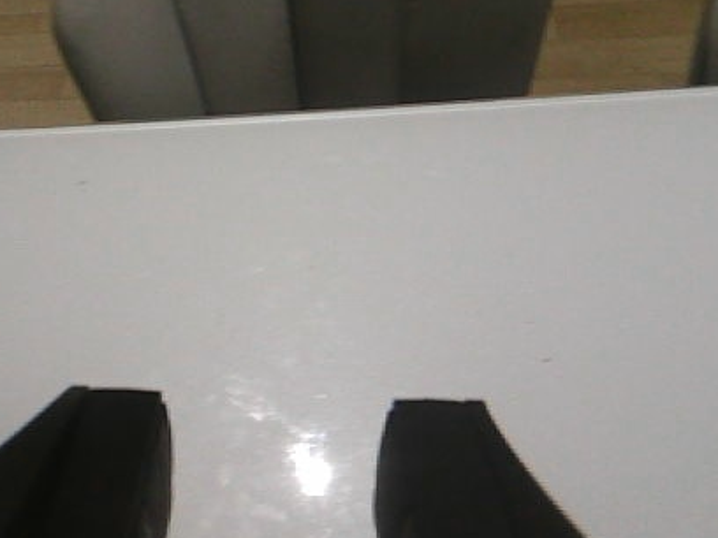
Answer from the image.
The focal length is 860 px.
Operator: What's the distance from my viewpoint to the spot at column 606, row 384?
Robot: 551 millimetres or so.
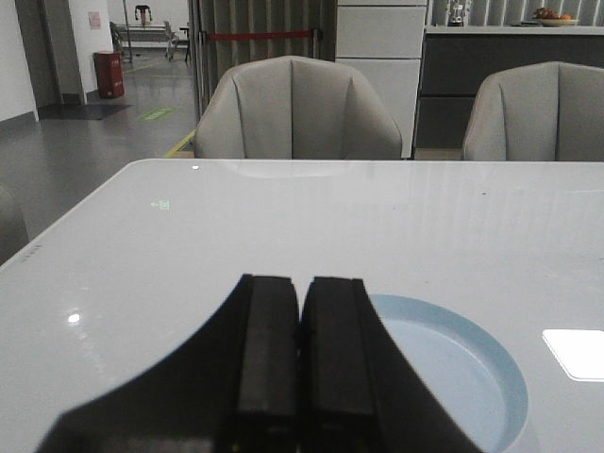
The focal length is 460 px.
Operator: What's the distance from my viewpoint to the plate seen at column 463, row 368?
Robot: 371 millimetres or so.
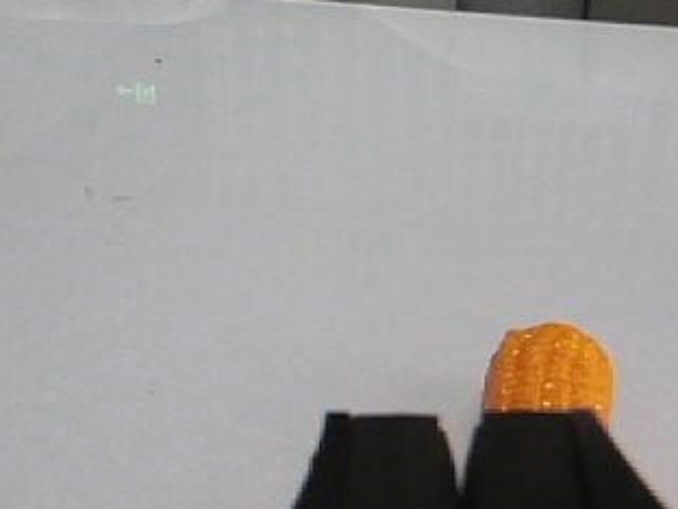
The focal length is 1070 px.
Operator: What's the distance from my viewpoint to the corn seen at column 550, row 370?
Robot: 370 millimetres or so.
